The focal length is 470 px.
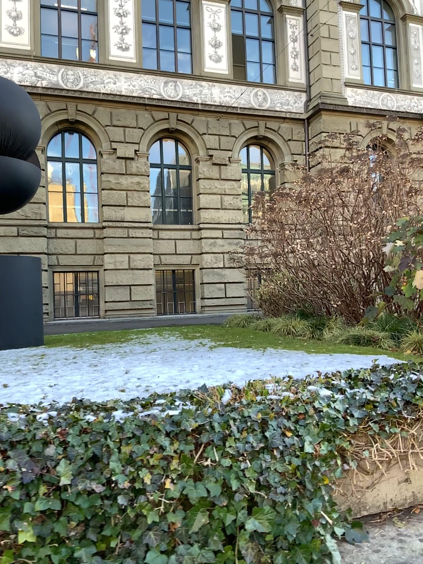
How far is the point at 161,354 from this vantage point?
4.84 metres

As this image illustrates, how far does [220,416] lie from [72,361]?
2938mm

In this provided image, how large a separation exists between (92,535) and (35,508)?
225 mm

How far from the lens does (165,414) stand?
2.00 metres

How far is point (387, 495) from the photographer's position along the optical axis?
2.25m

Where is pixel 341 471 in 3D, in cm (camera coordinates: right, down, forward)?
(59, 88, 210)

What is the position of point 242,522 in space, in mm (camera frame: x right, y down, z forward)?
(117, 905, 1716)

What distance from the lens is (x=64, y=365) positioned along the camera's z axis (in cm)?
428

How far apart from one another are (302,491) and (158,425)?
2.05ft

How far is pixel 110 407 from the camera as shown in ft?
6.63

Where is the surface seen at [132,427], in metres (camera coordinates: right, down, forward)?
(-0.31, 0.61, 1.88)

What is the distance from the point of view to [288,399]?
2189 mm

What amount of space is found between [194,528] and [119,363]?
2.67 m

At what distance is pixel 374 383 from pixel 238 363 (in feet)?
5.98

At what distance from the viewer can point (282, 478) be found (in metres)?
1.83

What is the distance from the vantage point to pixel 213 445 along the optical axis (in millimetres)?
1853

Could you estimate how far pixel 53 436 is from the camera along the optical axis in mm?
1739
